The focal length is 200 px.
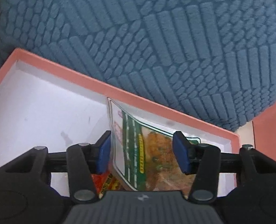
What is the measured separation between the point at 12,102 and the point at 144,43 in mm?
143

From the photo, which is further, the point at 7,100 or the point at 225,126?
the point at 225,126

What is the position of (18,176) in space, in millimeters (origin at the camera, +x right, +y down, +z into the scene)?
(-46, 26, 66)

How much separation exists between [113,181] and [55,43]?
0.460 ft

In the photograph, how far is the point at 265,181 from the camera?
0.062m

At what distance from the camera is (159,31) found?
0.166 m

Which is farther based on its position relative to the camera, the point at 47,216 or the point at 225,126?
the point at 225,126

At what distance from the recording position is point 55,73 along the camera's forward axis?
0.196 metres

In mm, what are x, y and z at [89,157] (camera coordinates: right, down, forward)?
(-25, 24, 103)

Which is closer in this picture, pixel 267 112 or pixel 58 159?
pixel 58 159

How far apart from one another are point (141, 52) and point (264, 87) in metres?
0.159

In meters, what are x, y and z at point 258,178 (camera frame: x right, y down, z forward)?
(0.045, 0.027, 0.065)

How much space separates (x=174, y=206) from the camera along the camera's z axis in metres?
0.057

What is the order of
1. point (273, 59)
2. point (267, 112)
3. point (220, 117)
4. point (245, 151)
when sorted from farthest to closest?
point (267, 112) > point (220, 117) > point (273, 59) > point (245, 151)

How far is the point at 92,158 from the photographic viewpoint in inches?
4.04

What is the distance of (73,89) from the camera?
0.210m

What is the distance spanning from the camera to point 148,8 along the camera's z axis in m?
0.147

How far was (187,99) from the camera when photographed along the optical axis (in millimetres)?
241

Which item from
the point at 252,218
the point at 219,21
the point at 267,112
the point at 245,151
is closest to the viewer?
the point at 252,218

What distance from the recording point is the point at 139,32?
0.167 metres

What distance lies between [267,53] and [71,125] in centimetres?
21.6

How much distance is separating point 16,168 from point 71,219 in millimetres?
46

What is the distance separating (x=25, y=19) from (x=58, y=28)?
34 millimetres
